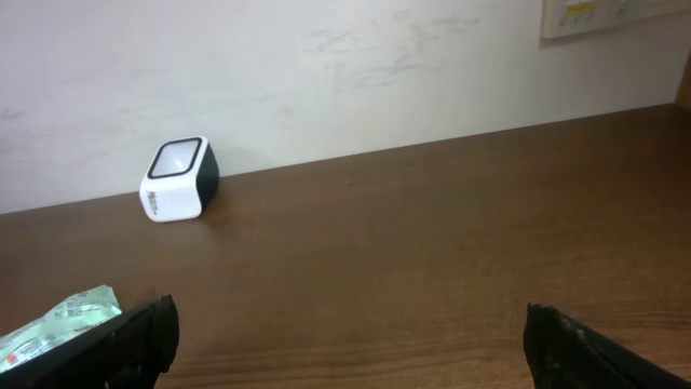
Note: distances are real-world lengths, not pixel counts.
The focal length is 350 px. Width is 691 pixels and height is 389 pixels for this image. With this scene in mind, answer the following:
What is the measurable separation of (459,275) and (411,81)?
351 millimetres

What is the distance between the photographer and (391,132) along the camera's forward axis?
0.613 metres

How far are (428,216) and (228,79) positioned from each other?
382 millimetres

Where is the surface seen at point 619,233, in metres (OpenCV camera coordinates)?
(0.276, 0.041, 0.346)

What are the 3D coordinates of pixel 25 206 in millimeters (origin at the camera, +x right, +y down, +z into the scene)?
(-616, 27, 674)

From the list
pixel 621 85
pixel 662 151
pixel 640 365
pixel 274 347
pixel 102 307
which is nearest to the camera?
pixel 640 365

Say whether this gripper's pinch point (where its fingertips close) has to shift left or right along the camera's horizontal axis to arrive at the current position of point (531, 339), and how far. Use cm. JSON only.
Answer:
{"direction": "right", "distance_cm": 4.9}

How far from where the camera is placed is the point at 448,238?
1.263 ft

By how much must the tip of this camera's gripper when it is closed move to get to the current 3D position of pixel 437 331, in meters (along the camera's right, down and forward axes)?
(0.078, 0.077, 0.189)

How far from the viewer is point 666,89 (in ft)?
1.918

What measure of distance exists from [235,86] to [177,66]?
0.093 meters

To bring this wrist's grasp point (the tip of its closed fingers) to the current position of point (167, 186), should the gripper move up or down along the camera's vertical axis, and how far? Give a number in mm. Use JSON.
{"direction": "up", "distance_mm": 45}

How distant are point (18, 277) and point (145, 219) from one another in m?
0.164

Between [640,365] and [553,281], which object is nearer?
[640,365]

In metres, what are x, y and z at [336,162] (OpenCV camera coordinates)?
(-0.011, -0.053, 0.613)

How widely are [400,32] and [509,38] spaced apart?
171 mm

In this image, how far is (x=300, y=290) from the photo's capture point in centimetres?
35.3

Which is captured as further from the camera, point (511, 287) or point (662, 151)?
point (662, 151)

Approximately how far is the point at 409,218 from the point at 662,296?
9.27 inches

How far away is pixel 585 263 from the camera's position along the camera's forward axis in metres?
0.320

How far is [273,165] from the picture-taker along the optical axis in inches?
25.20

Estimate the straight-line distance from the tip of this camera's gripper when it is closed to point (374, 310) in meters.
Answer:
0.232

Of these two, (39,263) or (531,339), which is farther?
(39,263)

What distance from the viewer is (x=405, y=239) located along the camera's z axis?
39.5cm

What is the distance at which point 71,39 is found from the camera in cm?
52.9

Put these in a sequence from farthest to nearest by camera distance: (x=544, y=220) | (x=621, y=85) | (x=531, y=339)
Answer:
(x=621, y=85) > (x=544, y=220) > (x=531, y=339)

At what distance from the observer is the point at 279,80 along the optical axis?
565mm
